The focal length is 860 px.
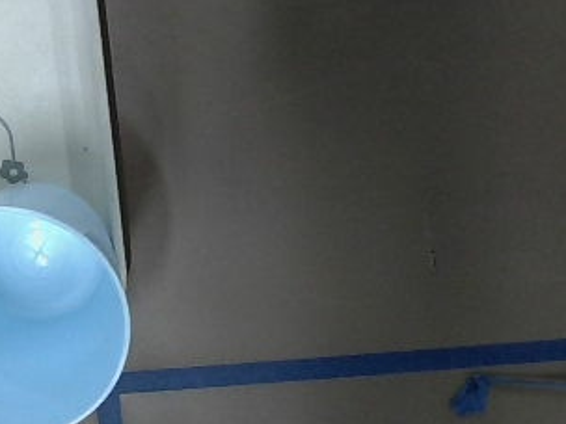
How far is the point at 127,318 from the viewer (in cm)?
26.0

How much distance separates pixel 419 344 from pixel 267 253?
7.7cm

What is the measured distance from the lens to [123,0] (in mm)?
319

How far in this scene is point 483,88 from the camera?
347 millimetres

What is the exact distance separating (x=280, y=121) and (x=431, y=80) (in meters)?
0.061

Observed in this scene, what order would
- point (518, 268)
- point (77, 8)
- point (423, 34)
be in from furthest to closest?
point (518, 268) → point (423, 34) → point (77, 8)

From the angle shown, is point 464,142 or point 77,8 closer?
point 77,8

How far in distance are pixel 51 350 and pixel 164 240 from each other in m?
0.065

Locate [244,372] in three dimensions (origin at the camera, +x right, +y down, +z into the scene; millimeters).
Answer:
(-16, 68, 362)

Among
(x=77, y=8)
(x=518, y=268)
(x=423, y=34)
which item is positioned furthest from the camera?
(x=518, y=268)

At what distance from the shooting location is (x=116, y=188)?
1.067ft

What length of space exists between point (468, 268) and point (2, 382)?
0.628 feet

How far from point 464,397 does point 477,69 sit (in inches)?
5.48

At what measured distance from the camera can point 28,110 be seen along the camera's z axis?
0.322m

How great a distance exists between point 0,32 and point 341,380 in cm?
19.8

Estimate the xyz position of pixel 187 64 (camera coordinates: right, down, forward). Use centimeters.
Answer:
(-3.7, -5.7, 32.8)

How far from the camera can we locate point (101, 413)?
359 mm

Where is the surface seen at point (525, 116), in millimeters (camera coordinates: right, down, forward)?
(95, -38, 352)

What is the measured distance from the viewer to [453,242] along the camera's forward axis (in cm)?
36.2

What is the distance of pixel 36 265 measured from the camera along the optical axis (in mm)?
335

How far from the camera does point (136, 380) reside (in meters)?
0.358

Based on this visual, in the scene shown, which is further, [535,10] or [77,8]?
[535,10]

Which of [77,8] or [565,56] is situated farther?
[565,56]
